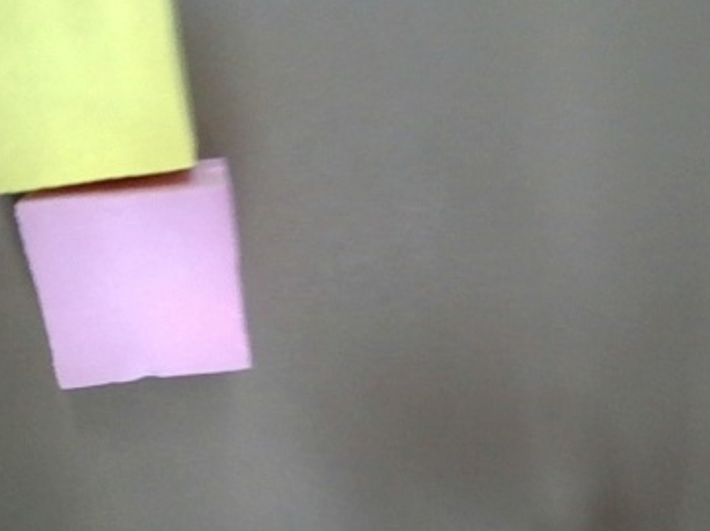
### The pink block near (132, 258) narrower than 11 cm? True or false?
True.

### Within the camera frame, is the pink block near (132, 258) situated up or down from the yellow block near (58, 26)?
Down.

